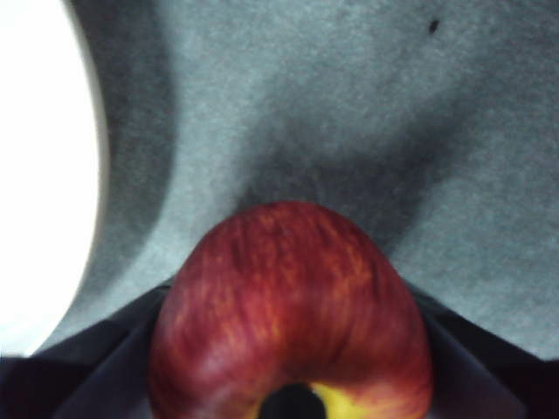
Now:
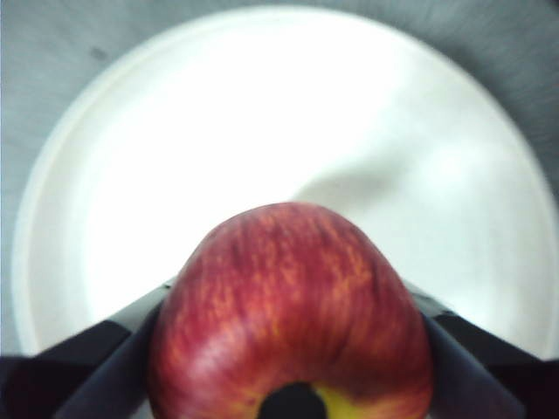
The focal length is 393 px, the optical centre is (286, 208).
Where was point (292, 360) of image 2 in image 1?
moved
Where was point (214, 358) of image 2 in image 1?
moved
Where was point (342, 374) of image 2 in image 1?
moved
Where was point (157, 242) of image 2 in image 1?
out of view
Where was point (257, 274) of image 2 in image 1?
moved
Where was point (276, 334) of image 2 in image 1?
moved
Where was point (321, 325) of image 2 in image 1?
moved
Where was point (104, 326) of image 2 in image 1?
on the gripper
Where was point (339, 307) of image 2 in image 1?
moved
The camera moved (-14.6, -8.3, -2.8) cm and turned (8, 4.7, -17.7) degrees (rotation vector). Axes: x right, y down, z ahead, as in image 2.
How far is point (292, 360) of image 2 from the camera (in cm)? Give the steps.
In image 1: it moved, so can't triangulate
Depth by eye ≈ 7.5 cm
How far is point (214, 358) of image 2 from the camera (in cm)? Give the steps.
In image 1: it moved, so can't triangulate
Depth by eye ≈ 7.4 cm
